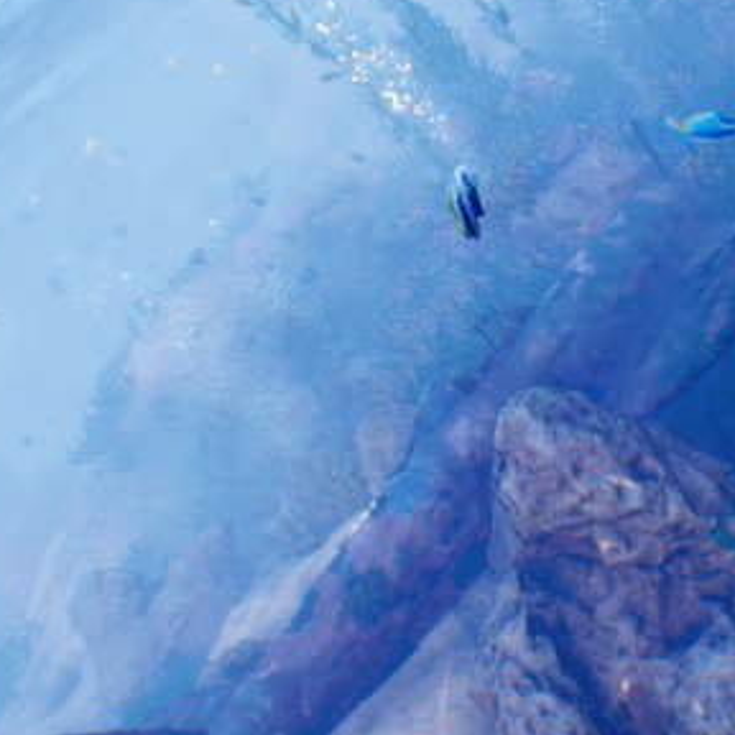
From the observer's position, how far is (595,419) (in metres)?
7.26

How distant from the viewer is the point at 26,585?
27884mm

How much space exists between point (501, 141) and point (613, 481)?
39.8 ft

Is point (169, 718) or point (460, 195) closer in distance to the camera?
point (460, 195)

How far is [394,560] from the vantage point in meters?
8.80

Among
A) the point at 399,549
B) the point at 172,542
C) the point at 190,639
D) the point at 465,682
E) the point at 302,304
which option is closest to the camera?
the point at 465,682

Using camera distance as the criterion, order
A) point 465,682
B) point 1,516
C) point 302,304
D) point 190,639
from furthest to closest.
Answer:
point 1,516 > point 302,304 > point 190,639 > point 465,682

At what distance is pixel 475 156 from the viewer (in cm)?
1820

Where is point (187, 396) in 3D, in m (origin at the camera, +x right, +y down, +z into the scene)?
(-4.67, 0.59, 23.73)

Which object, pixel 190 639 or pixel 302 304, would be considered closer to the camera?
pixel 190 639

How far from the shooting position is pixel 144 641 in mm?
15774

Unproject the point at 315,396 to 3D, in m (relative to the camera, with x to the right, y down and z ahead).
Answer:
(-0.99, 0.51, 18.64)

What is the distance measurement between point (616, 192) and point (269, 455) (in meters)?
10.2

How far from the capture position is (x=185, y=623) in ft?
51.8

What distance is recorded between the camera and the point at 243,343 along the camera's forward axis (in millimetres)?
22967

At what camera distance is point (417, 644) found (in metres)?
9.27

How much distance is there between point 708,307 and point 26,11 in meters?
26.5

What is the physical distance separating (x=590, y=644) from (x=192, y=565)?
398 inches

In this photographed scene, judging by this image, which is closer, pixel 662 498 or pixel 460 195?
pixel 460 195

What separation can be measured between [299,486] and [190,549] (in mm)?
2290

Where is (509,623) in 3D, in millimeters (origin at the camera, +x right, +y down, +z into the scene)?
(1301, 2181, 7424)

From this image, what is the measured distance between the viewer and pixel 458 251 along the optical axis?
16.7 meters

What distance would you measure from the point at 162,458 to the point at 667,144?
15.4 m
